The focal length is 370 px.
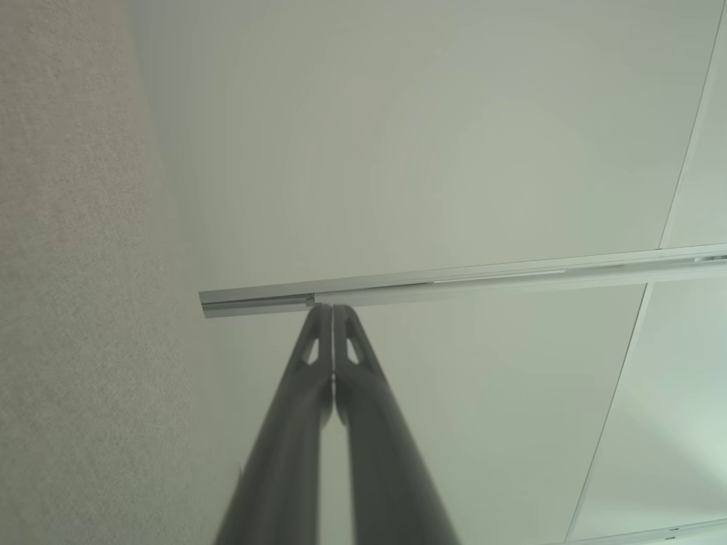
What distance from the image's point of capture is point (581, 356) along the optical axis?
0.861 m

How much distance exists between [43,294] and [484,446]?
39.49 inches

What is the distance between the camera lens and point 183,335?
13.63 inches

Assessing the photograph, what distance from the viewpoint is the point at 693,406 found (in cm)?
94.8

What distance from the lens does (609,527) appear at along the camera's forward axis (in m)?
1.131

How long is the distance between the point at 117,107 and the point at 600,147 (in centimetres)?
72.7

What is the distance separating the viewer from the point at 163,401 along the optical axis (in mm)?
290

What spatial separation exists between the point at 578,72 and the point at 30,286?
752mm

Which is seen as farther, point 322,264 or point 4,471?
point 322,264

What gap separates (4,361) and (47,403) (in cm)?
3.4

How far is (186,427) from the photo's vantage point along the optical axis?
1.083ft

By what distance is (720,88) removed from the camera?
0.629 m

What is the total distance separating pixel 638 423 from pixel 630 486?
0.241 meters

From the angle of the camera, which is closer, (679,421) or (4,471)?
(4,471)

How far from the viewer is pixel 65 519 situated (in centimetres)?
17.6

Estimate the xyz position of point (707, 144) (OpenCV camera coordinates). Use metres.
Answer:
(0.610, -0.227, 0.672)

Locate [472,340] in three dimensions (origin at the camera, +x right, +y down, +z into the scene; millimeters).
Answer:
(233, 146, 826)

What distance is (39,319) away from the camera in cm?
17.3

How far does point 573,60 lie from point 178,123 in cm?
65.4

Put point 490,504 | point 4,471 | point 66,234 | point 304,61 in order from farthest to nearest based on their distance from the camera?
point 490,504 > point 304,61 > point 66,234 > point 4,471

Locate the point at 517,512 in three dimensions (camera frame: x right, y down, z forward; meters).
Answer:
(0.431, 0.675, 1.076)

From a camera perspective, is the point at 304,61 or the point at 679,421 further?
the point at 679,421

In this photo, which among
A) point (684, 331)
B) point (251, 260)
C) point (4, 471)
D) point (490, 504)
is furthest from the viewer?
point (490, 504)
